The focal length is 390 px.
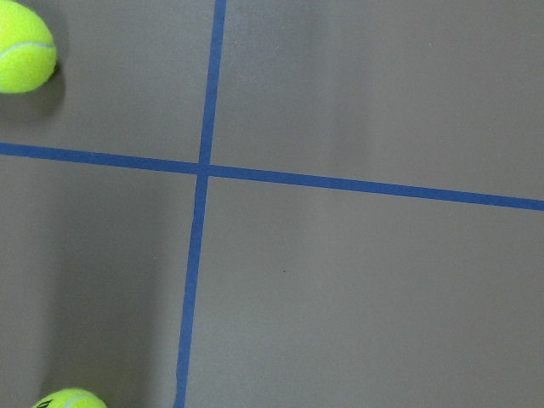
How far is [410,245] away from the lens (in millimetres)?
364

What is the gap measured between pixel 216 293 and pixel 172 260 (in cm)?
4.8

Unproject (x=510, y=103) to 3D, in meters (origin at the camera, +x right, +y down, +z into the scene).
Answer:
(0.232, -0.097, 0.381)

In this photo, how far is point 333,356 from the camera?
355 millimetres

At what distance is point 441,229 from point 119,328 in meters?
0.302

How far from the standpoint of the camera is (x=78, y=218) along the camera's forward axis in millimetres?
335

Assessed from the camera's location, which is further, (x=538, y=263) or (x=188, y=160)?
(x=538, y=263)

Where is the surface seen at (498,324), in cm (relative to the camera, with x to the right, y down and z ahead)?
(21.6, 11.4, 37.2)

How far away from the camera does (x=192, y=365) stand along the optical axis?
342 mm

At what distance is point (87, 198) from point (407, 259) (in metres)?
0.290

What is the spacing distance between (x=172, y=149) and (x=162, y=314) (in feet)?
0.470

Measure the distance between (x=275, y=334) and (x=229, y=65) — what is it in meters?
0.244

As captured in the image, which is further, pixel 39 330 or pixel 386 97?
pixel 386 97

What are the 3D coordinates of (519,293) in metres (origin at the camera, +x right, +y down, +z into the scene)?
(0.237, 0.086, 0.373)

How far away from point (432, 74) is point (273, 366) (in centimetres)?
30.8

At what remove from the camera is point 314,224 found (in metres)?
0.356

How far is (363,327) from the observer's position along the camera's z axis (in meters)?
0.358

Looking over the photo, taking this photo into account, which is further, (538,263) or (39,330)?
(538,263)

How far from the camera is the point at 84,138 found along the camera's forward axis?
0.339 metres

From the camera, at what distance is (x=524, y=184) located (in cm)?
37.9

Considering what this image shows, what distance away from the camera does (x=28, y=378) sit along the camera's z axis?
328mm
